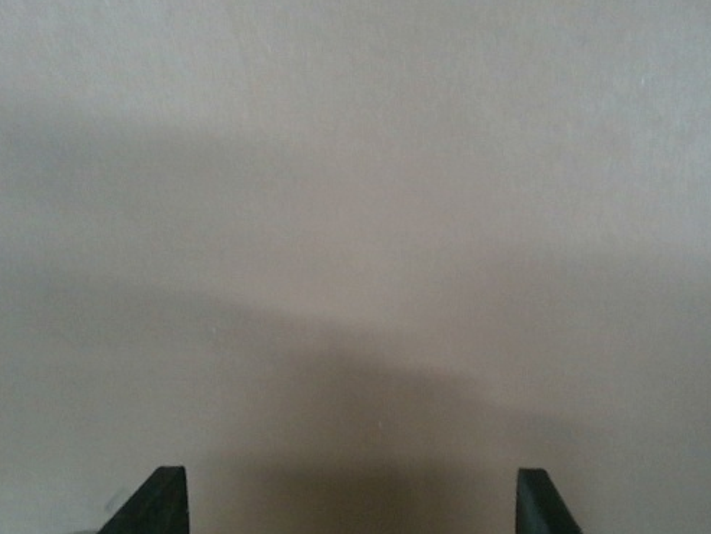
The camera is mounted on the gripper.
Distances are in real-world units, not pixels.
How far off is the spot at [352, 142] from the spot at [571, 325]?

13.6cm.

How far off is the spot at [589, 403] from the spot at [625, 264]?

7.3cm.

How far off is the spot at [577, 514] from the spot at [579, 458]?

3.5cm.

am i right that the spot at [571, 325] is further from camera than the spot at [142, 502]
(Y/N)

Y.

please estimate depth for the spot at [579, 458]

28.1cm.

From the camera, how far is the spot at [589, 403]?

27.3cm.

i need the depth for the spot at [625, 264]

25.5cm.

